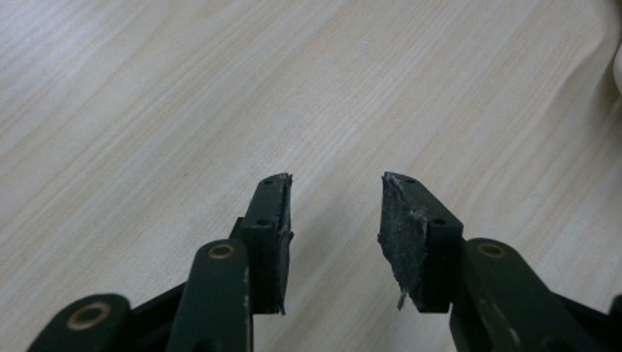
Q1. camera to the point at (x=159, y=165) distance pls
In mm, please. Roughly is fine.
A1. approx. 149 mm

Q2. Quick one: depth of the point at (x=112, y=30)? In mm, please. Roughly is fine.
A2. approx. 170 mm

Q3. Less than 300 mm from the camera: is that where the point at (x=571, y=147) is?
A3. yes

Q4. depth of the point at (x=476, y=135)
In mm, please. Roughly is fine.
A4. approx. 156 mm

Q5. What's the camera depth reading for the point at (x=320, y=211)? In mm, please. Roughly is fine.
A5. approx. 144 mm

